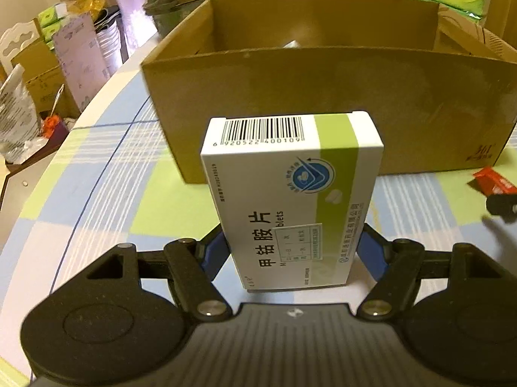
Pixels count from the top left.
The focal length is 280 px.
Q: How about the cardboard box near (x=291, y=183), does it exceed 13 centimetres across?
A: no
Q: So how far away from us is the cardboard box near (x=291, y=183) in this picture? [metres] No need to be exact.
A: 0.11 metres
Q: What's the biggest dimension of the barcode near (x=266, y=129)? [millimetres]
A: 30 millimetres
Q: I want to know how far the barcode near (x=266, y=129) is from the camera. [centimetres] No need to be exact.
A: 10 centimetres
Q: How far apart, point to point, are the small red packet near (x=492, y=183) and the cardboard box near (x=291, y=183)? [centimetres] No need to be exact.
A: 22 centimetres
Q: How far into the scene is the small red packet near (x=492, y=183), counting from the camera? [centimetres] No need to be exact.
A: 22 centimetres
